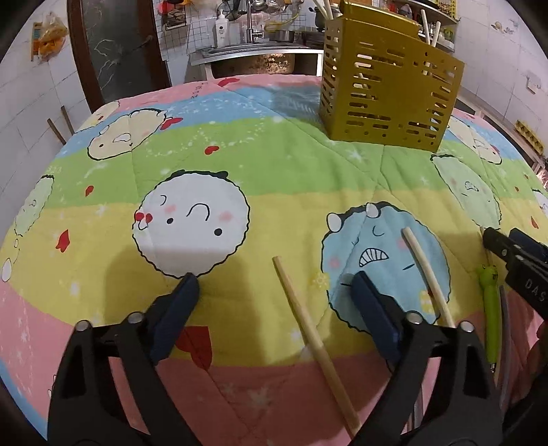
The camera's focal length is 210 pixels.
- How far from the camera would you say point (208, 162) is?
- 18.0cm.
- Give the range difference of point (182, 130) relative to point (121, 257).
- Close to 9.9cm.
- What's the length of the vector from point (208, 162) to point (308, 79)?
- approx 26.7cm
- How far is point (189, 268) away from point (94, 173)?
- Best guess: 18.7cm.
- Please tell me the depth of point (189, 268) as seen from the camera.
- About 11.9cm.
- point (431, 108) further than 30cm from cam
True or false?
- false
- What's the z-distance of point (94, 173) from the camera?
- Somewhere near 17.6cm.
- Could you estimate how far point (308, 79) is from the camera?
- Point (308, 79) sits about 31.6cm away.
